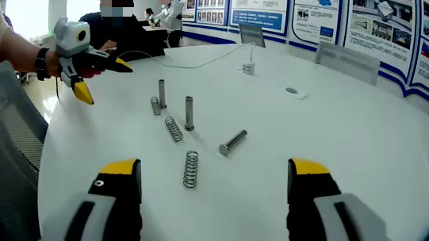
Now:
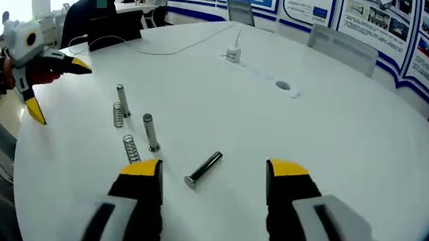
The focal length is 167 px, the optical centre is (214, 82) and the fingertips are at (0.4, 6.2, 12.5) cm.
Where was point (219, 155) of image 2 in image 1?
[245, 132]
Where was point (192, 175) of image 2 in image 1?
[226, 144]
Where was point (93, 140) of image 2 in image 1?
[134, 124]
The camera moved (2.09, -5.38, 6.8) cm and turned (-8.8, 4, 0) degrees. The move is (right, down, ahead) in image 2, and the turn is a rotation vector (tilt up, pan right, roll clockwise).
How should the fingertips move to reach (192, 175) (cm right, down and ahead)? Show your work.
Match in image 1: (226, 144)
Lens distortion: too large to triangulate
Depth by eye ≈ 16.7 cm
Right of the camera ≈ -2.6 cm
Down from the camera ≈ 10.5 cm
Offset = (right, down, depth) - fingertips = (-2.6, 10.5, 16.7) - (0.4, 6.2, 12.5) = (-3.0, 4.3, 4.2) cm
Between the fingers? no
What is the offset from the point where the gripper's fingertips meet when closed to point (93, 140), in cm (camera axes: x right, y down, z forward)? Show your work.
Match in image 1: (134, 124)
Lens distortion: too large to triangulate
Depth by eye ≈ 18.9 cm
Right of the camera ≈ -17.9 cm
Down from the camera ≈ 8.6 cm
Offset = (right, down, depth) - fingertips = (-17.9, 8.6, 18.9) - (0.4, 6.2, 12.5) = (-18.3, 2.4, 6.4) cm
Between the fingers? no
